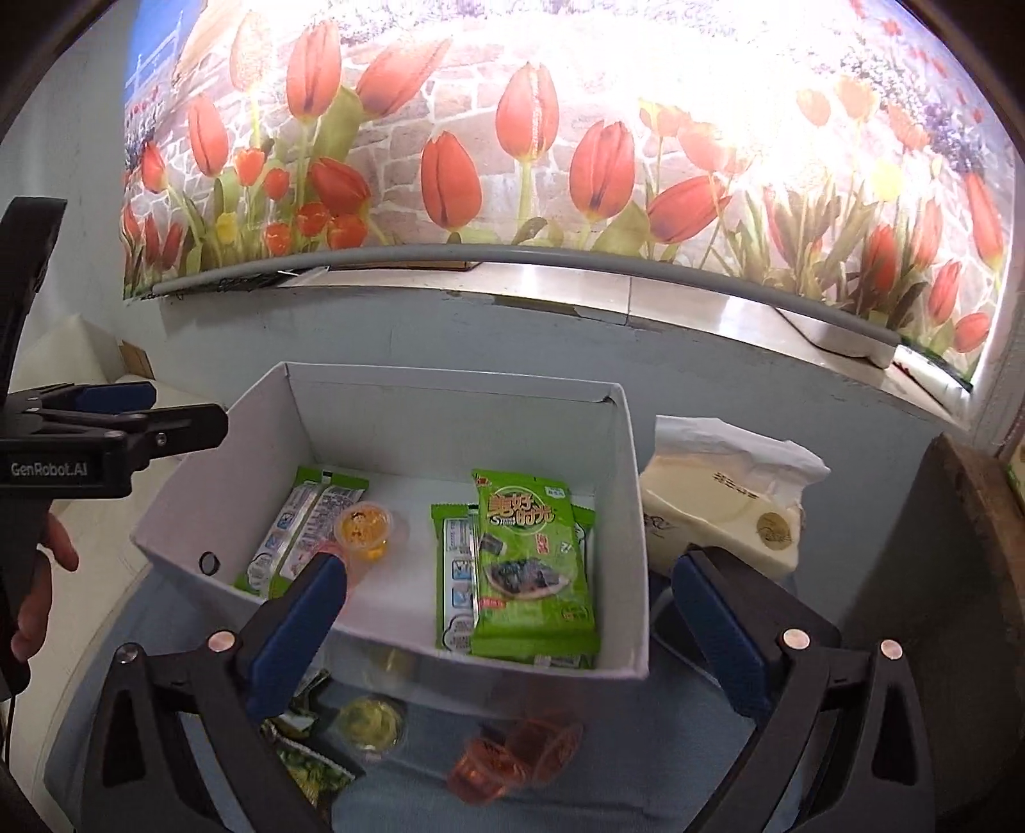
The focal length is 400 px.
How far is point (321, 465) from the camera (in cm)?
36.5
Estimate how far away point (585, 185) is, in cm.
29.5
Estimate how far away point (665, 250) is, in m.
0.318
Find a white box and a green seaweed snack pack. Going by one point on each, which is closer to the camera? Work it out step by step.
White box: at (410, 429), depth: about 32.5 cm
Green seaweed snack pack: at (532, 603), depth: about 22.3 cm
Depths: 22.3 < 32.5
Closer to the camera: green seaweed snack pack
